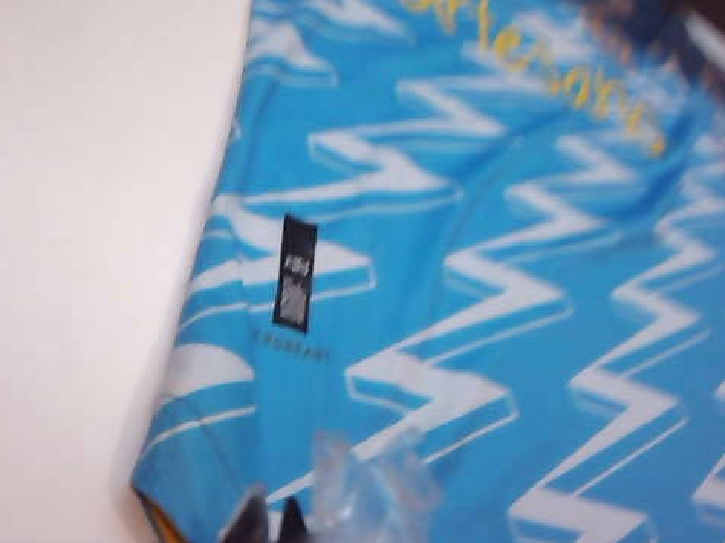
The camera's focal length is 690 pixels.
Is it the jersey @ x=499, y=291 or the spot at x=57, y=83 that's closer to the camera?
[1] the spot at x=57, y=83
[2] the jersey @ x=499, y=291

[1] the spot at x=57, y=83

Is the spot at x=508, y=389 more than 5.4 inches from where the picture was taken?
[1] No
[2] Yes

[2] Yes

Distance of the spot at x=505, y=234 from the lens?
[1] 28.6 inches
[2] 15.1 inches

[2] 15.1 inches

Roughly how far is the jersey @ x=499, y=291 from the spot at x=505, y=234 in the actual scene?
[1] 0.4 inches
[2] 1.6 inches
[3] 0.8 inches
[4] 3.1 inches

[2] 1.6 inches

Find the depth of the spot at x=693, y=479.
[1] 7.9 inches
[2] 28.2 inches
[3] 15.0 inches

[3] 15.0 inches

